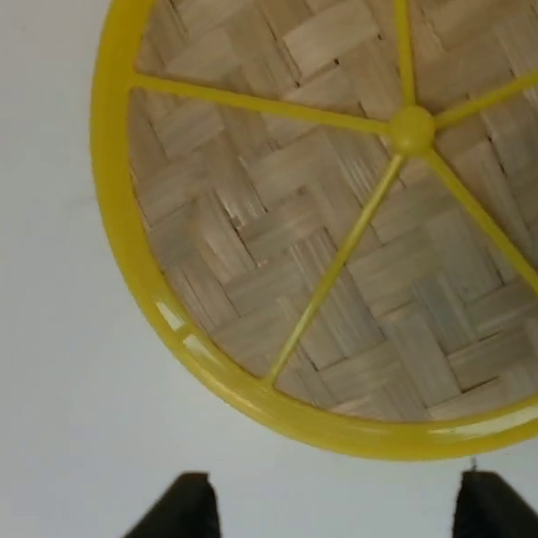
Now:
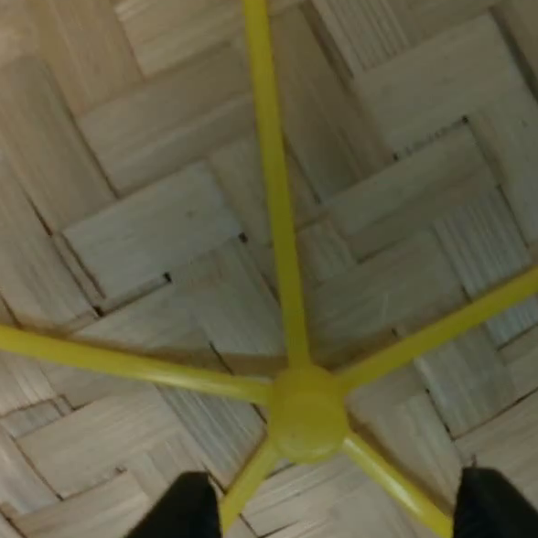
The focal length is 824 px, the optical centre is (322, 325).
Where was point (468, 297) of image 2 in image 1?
[514, 76]
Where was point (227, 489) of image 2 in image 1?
[363, 206]
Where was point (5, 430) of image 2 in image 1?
[240, 164]
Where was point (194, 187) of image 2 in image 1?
[354, 11]
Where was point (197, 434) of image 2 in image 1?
[348, 165]
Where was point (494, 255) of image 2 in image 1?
[531, 54]
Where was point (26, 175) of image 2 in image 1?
[265, 9]
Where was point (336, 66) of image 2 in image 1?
out of view
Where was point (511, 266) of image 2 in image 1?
out of view
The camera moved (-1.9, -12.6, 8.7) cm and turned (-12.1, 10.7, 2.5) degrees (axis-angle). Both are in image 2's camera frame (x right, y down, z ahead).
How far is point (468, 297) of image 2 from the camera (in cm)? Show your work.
In image 1: (514, 76)
Lens distortion: small
Without the rotation = (514, 76) rotated by (12.1, -10.7, -2.5) degrees = (351, -127)
Parallax in y = -127 − 297 = -424 px
Pixels from centre = -127 − 325 = -452 px
Depth = (focal length × move down − pixels from centre × move ahead) / parallax = (824 × (-12.6) − (-452) × 8.7) / (-424) = (-10382.4 − (-3932.4)) / (-424) = -6450 / (-424) = 15.2 cm
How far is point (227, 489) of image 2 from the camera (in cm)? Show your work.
In image 1: (363, 206)
Lens distortion: small
Without the rotation = (363, 206) rotated by (12.1, -10.7, -2.5) degrees = (196, 19)
Parallax in y = 19 − 489 = -470 px
Pixels from centre = 19 − 325 = -306 px
Depth = (focal length × move down − pixels from centre × move ahead) / parallax = (824 × (-12.6) − (-306) × 8.7) / (-470) = (-10382.4 − (-2662.2)) / (-470) = -7720.2 / (-470) = 16.4 cm
